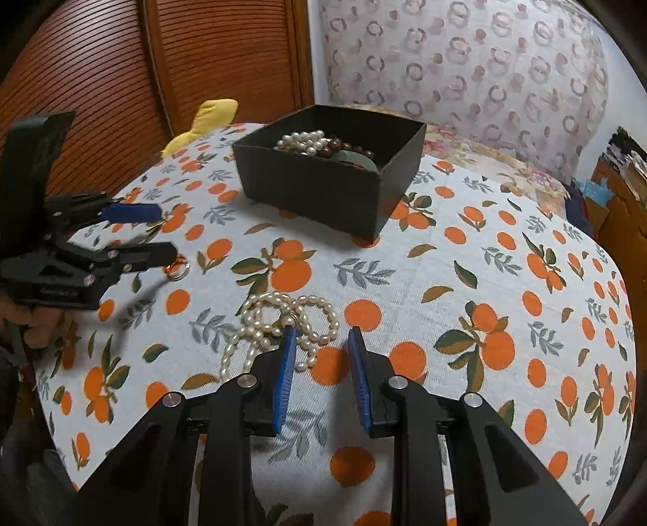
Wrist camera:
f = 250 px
Estimate depth: the spot at pixel <454, 113>. Give it in inches. Spell it out. Fifty-six inches
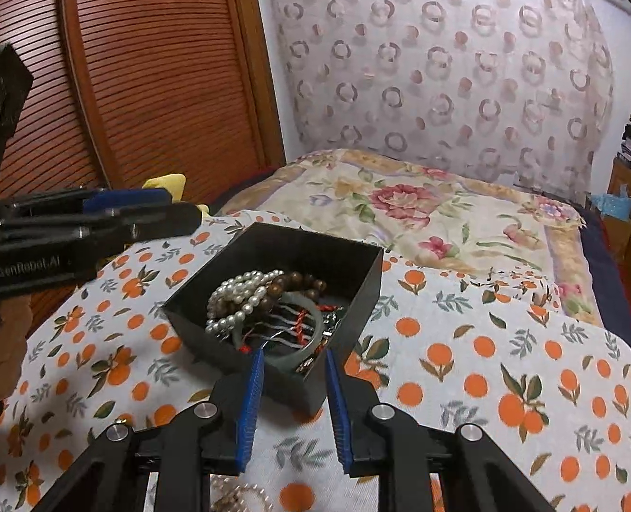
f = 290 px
Estimate depth: the spot at pixel <152, 404>. Give it in inches. Spell it out. Seven inches
